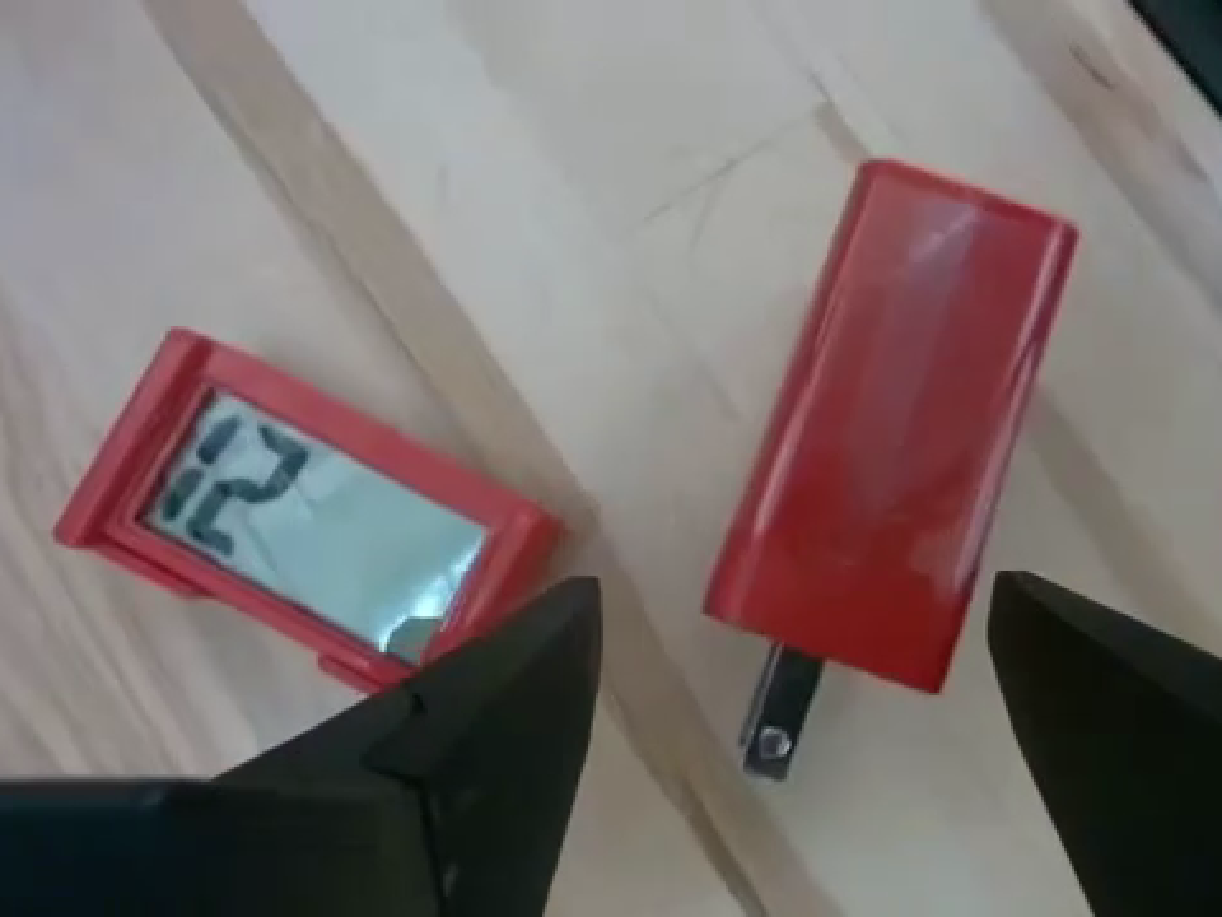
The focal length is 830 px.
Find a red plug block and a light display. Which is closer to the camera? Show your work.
Red plug block: pixel (892, 419), depth ≈ 8.4 cm
Light display: pixel (294, 510), depth ≈ 12.1 cm
Comparison: 8.4 < 12.1
Closer to the camera: red plug block
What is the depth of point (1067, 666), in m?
0.09
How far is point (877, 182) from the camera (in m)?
0.09
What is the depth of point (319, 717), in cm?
12.9
